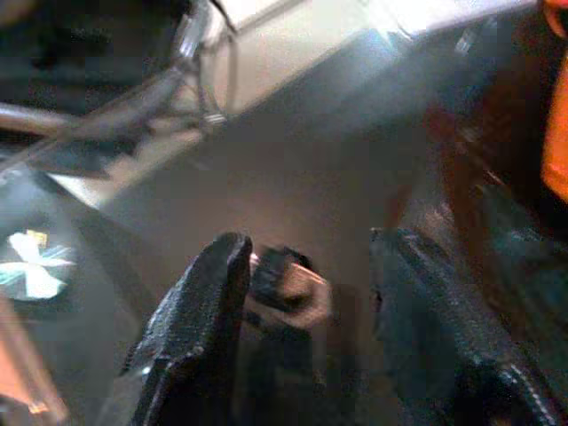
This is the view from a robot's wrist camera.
Find the depth of pixel column 197, row 345. (Unit: cm) Just the number. -> 6.1
How far into the scene is pixel column 448, row 359, counting from the camera, in cm? Just the number. -> 6.4
In terms of depth, which comes first from the camera: pixel column 485, row 334 or pixel column 426, row 246? -> pixel column 485, row 334
Pixel column 15, row 308 vs pixel column 420, row 363: is the first one nearer the camera? (Y/N) -> N
Find the distance between pixel column 197, row 345 and pixel column 420, row 363. (Unit: cm) Just the number. -> 4.4
